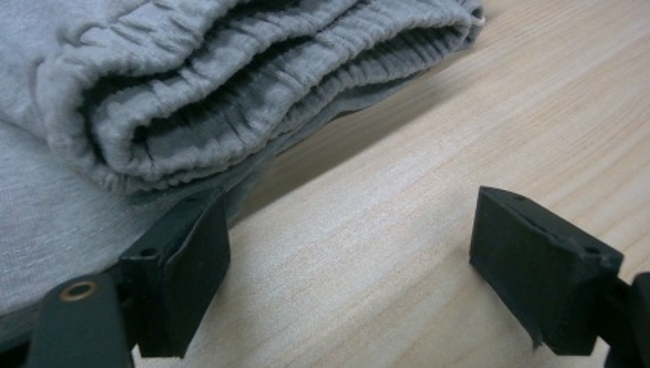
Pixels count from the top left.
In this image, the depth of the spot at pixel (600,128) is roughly 0.133 meters.
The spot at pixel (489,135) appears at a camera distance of 0.130 meters.
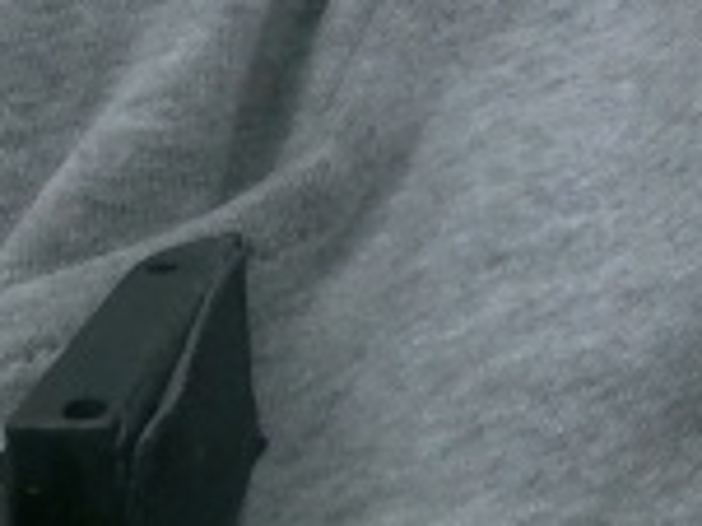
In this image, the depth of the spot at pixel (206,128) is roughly 0.104 meters.
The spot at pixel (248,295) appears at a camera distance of 0.100 meters.
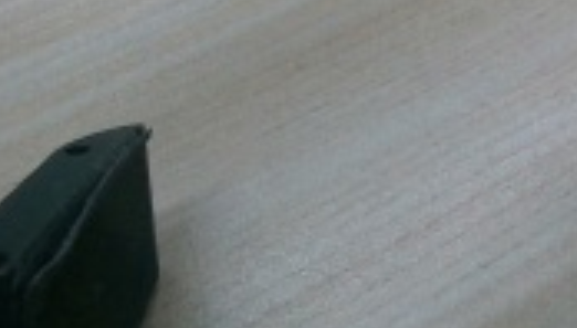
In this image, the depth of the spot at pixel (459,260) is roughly 0.106 meters.
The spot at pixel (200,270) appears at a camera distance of 0.108 meters.
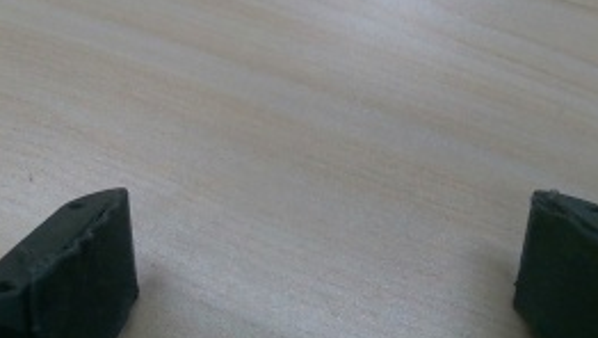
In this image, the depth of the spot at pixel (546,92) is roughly 0.136 meters.
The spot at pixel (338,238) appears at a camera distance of 0.114 meters.
